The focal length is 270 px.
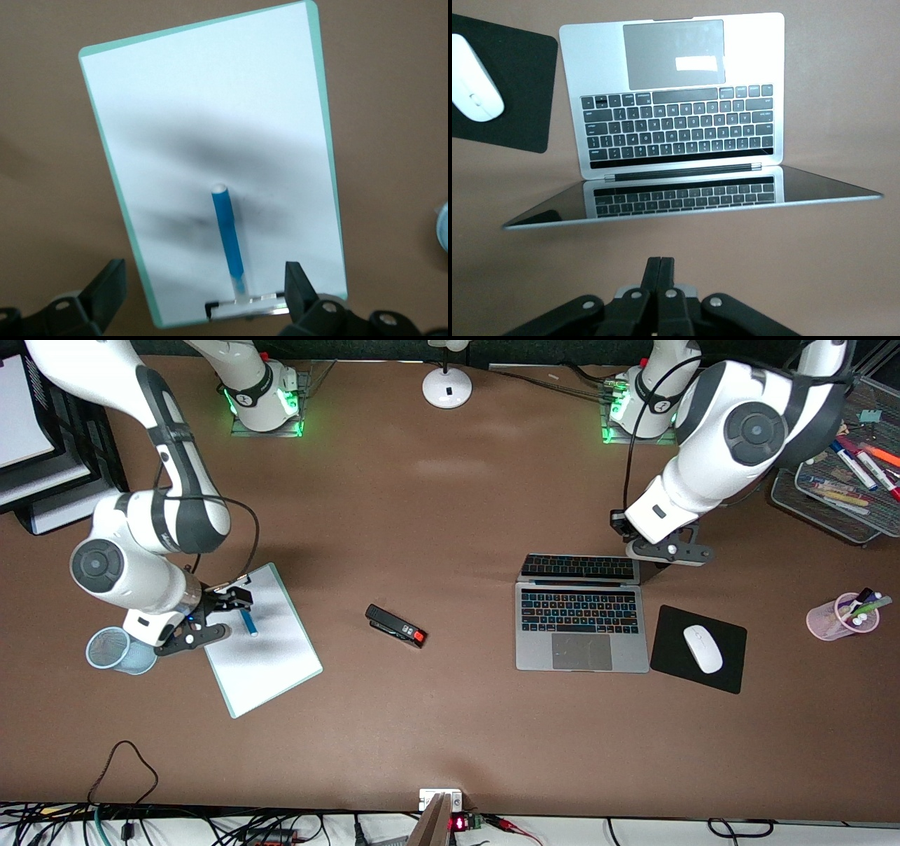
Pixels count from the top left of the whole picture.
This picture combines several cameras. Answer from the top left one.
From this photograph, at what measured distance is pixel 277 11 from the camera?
0.241 meters

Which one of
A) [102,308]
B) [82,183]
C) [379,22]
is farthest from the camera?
[82,183]

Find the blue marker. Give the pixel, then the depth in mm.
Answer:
[228,238], 276 mm

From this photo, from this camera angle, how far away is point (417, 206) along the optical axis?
27.5cm

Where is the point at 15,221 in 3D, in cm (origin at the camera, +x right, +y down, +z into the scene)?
(-22.8, 5.7, 29.1)

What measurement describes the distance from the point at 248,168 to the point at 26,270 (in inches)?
10.84

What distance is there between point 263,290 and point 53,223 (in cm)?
24.0

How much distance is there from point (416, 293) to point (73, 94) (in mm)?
417

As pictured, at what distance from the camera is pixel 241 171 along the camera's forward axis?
0.891 ft

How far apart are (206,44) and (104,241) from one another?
0.229 meters

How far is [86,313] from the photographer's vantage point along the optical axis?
0.110 meters

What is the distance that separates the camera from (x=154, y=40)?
0.249 m

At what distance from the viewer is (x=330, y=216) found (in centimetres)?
27.9

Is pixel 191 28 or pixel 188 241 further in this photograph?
pixel 188 241

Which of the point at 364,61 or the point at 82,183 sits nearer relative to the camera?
the point at 364,61

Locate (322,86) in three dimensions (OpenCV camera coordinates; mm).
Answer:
(91, -78, 253)

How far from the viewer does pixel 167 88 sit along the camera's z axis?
0.257 meters

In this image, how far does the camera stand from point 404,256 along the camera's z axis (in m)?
0.287
